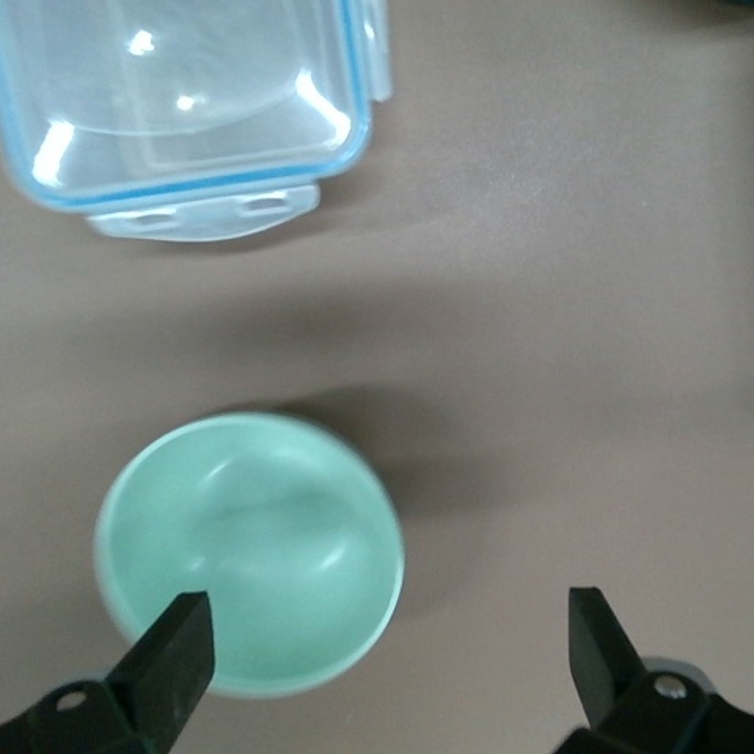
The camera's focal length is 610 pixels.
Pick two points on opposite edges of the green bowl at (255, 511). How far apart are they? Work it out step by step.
Actual size ≈ 13.6 cm
Edge pixels: (123, 470), (382, 631)
Apparent size = sqrt((382 - 123)^2 + (631 - 470)^2) = 305 px
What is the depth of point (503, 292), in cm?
29.0
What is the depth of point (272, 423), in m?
0.266
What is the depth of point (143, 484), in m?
0.282
